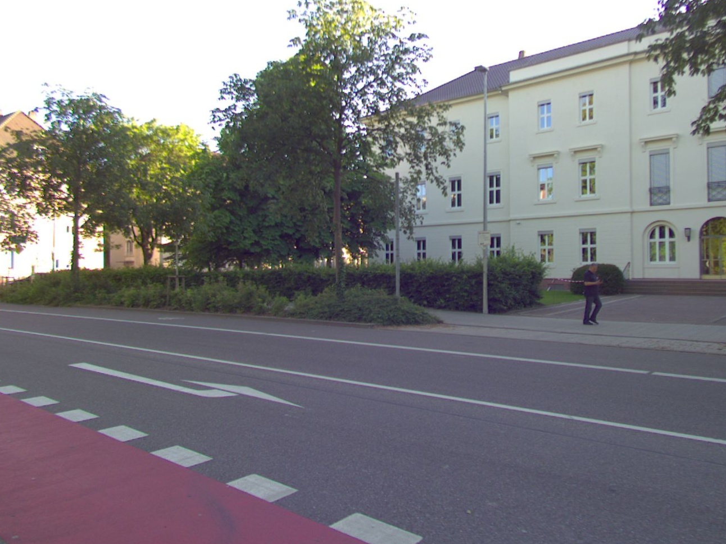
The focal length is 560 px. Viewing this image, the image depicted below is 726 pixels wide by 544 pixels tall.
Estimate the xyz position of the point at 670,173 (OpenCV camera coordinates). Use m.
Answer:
(16.62, -5.17, 29.78)

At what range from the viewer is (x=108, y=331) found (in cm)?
1462

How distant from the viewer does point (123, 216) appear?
89.8ft

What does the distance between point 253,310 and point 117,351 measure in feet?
27.8

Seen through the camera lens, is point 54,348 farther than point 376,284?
No

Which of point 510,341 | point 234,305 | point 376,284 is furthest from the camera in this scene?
point 376,284

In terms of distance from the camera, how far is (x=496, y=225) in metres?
37.2

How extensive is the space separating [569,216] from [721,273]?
8.47 m

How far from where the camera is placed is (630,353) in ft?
32.8

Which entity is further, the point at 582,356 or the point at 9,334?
the point at 9,334

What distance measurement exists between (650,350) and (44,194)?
26244 mm

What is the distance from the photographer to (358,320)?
52.9 feet

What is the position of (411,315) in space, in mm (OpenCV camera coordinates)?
(1413, 1218, 16242)

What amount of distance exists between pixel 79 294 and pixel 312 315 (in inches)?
619

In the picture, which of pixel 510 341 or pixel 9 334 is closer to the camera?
pixel 510 341

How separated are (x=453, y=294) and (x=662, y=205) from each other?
16.6 metres

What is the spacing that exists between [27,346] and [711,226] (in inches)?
1208

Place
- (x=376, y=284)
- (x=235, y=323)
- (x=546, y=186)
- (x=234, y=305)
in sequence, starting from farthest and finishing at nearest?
(x=546, y=186), (x=376, y=284), (x=234, y=305), (x=235, y=323)

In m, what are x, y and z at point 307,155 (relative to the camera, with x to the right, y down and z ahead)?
(-1.62, -3.36, 16.50)

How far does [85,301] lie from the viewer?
2611cm

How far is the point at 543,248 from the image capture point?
34748 mm

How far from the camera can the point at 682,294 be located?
87.4 ft

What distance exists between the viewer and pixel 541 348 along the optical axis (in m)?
11.0
